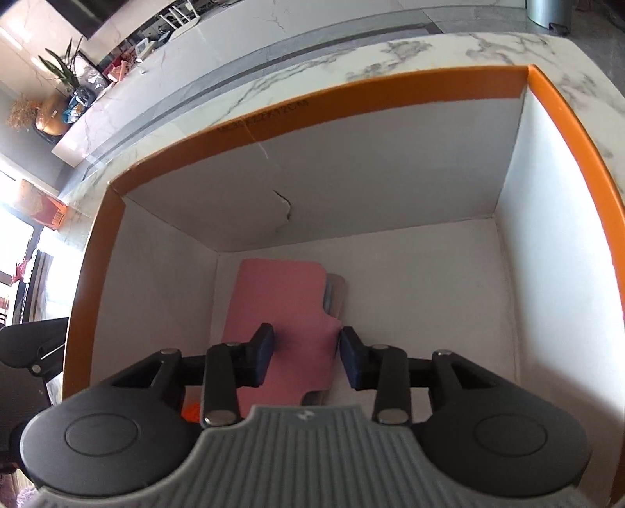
From the camera's point of view, how much farther is the point at (x=77, y=246) than the pink wallet @ (x=281, y=312) in mm? Roughly is fine.
Answer: 230 millimeters
how far apart the pink wallet @ (x=281, y=312) and the point at (x=402, y=314)
Give it in mm. Roughly is fine.
Answer: 71 millimeters
Is the point at (x=322, y=358) at less than 200 millimeters from the camera?
Answer: Yes
At what distance from the camera does the point at (x=166, y=228) appear in mm? Roughly is fine.
Answer: 167 millimeters
The point at (x=243, y=151) is how far from the camera in mm? Roughly is fine.
Answer: 114 millimeters
Is the point at (x=523, y=290) or the point at (x=226, y=107) the nearer one?
Answer: The point at (x=523, y=290)
